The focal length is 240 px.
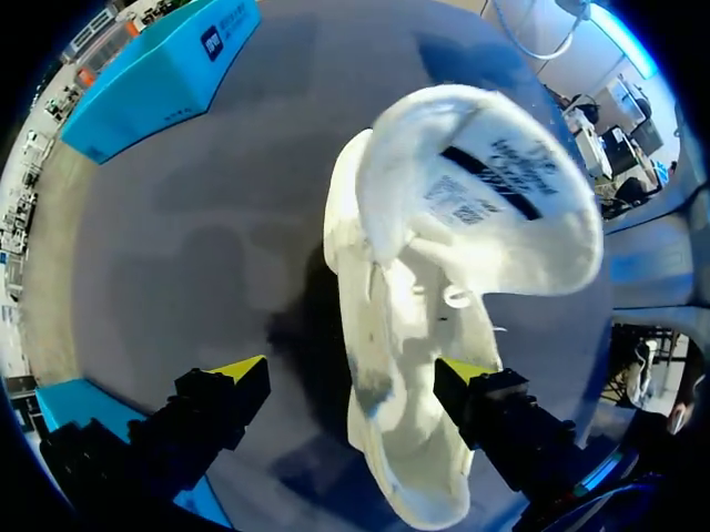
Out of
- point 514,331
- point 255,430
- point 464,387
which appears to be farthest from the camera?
point 514,331

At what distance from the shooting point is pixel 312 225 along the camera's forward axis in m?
0.205

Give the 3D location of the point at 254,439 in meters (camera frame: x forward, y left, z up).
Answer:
(0.177, 0.099, -0.170)

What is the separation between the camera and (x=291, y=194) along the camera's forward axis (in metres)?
0.208

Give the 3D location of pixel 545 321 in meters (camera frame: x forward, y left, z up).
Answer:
(0.201, -0.224, -0.059)

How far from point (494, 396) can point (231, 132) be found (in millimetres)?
323

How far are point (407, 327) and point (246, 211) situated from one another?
7.09 inches

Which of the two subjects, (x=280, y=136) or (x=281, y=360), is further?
(x=280, y=136)

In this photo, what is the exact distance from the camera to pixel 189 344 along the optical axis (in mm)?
186

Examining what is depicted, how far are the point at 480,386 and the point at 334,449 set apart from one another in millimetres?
185

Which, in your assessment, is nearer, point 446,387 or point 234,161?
point 446,387

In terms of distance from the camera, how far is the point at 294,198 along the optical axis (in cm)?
20.8

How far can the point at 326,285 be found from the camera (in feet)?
0.653

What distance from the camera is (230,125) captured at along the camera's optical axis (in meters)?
0.218

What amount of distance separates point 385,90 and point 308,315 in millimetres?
280

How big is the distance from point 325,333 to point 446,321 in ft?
0.330

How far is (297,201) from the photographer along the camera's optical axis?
0.207 meters

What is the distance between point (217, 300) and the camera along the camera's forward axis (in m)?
0.193

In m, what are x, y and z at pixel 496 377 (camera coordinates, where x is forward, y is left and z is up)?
(0.070, -0.054, -0.040)

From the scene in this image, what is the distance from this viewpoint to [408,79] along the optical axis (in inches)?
9.26

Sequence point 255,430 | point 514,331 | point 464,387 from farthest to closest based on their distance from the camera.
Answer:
point 514,331, point 255,430, point 464,387

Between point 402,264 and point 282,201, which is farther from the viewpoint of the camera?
point 282,201

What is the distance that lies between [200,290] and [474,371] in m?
0.229
